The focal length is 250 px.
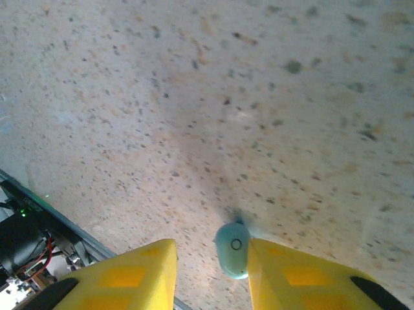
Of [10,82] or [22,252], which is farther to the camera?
[22,252]

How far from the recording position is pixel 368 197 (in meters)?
0.068

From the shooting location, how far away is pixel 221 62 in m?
0.073

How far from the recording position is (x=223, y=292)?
148 millimetres

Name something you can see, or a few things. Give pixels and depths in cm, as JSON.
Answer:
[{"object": "loose earbud", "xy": [233, 250], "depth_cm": 10.2}]

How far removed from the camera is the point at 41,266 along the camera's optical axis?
1.126 ft

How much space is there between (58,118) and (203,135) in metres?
0.115

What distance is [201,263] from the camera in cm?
14.4

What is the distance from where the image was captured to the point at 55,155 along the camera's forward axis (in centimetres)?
19.7

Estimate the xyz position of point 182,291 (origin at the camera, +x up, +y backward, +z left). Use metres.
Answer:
(-0.099, -0.186, 0.019)

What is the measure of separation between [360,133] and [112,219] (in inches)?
7.14

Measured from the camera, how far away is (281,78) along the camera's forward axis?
0.215 feet

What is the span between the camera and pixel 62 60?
0.123m

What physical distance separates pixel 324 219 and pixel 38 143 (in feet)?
0.728

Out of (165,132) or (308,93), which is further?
(165,132)

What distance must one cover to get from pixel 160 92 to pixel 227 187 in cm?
4.4

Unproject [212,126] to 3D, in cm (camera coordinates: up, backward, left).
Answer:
(1.1, -8.8, -0.2)

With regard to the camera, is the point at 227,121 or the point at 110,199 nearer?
the point at 227,121
